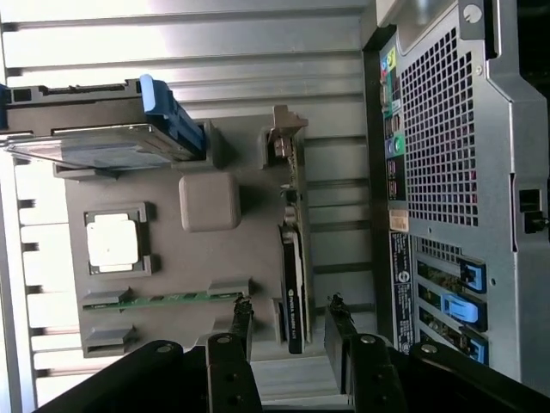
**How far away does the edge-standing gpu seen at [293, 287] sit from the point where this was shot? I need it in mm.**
~238 millimetres

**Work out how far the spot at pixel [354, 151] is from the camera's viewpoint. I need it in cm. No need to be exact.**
~32 centimetres

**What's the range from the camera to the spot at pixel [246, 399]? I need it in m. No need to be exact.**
~0.07 metres

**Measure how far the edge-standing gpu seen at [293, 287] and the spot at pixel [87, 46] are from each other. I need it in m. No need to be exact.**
~0.29 metres

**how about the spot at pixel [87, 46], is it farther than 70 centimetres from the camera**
No

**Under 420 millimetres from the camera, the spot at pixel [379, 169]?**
Yes

